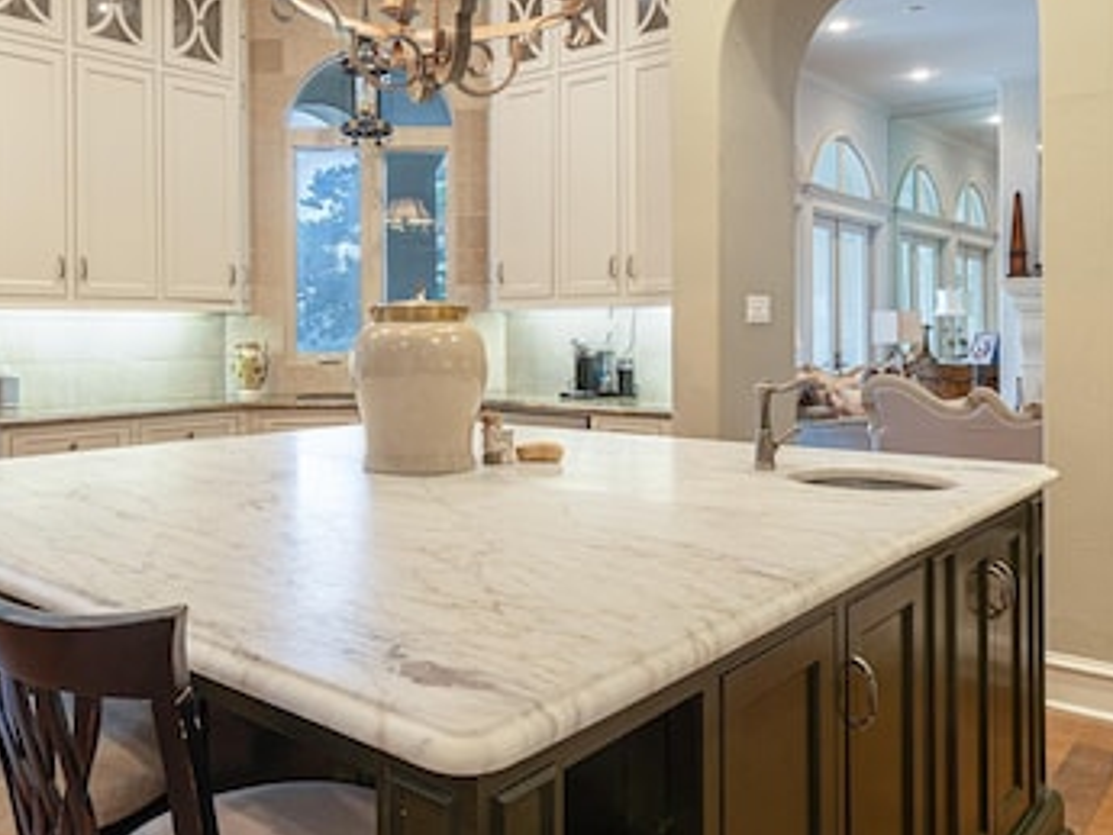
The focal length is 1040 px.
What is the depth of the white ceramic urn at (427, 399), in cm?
208.2
